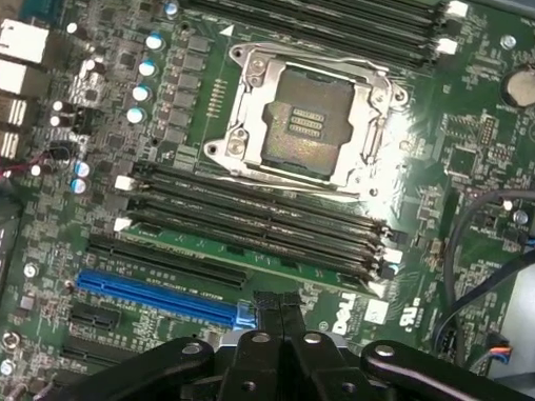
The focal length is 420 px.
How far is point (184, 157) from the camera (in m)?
0.236
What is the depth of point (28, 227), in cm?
23.7
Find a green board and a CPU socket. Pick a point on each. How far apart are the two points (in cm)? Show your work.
Green board: at (458, 143), depth ≈ 23.9 cm
CPU socket: at (311, 112), depth ≈ 23.4 cm
Gap in the image plane ≈ 8.8 cm
Depth gap = 23.9 - 23.4 = 0.5 cm
Total distance = √(gap in the image plane² + depth gap²) = √(8.8² + 0.5²) = 8.8 cm
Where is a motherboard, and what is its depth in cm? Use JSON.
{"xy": [269, 117], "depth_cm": 23.3}
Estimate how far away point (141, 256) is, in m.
0.229
